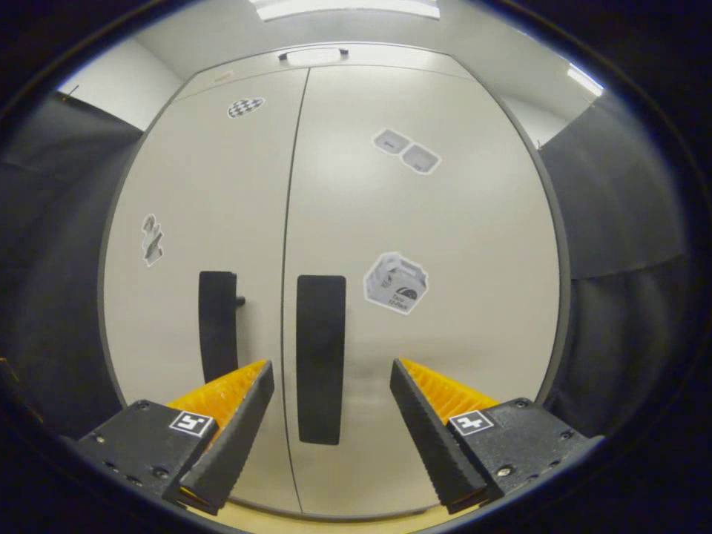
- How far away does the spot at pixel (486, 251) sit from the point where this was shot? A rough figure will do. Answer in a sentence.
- From where the picture was taken, the spot at pixel (486, 251) is about 17 centimeters away.
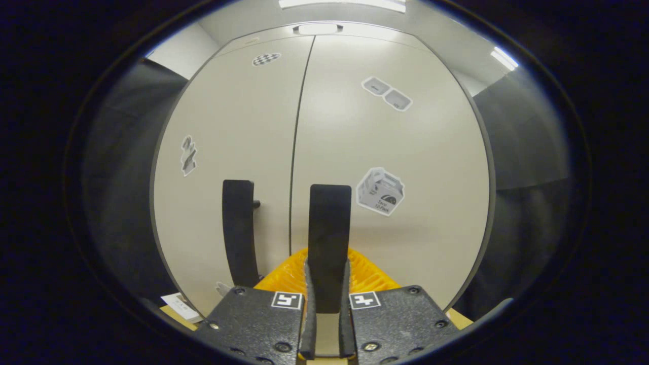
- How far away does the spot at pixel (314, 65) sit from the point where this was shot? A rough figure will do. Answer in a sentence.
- From where the picture was taken, the spot at pixel (314, 65) is about 17 centimeters away.
